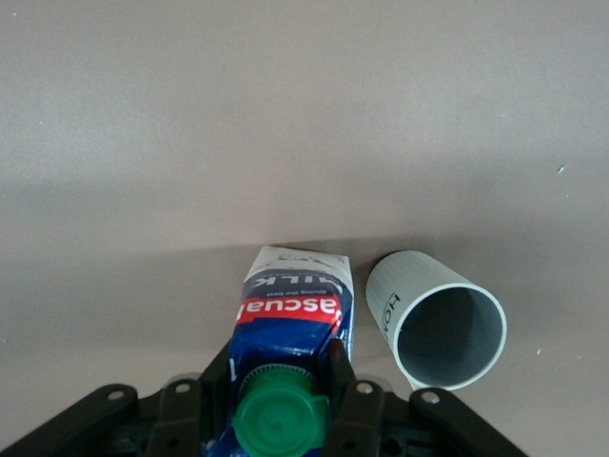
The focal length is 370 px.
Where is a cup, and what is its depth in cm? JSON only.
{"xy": [461, 340], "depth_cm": 30.2}
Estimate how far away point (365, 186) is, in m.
0.328
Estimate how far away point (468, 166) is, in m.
0.331
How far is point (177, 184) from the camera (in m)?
0.314
